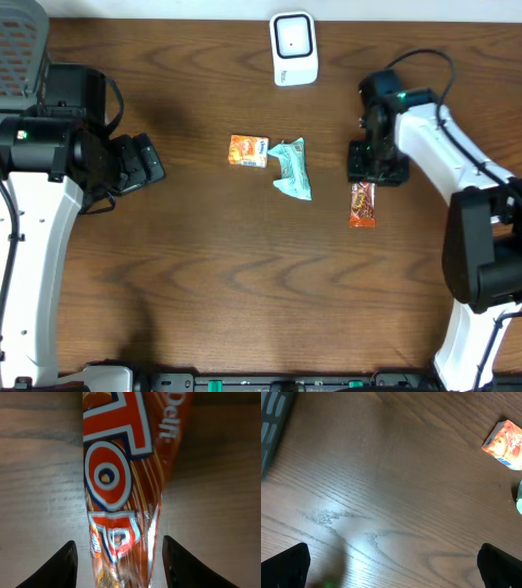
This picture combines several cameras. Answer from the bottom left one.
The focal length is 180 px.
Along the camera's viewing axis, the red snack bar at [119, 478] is 3.2 inches out.
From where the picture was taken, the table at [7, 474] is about 3.9 inches away.
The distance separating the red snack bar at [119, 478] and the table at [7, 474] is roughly 2.8 inches.
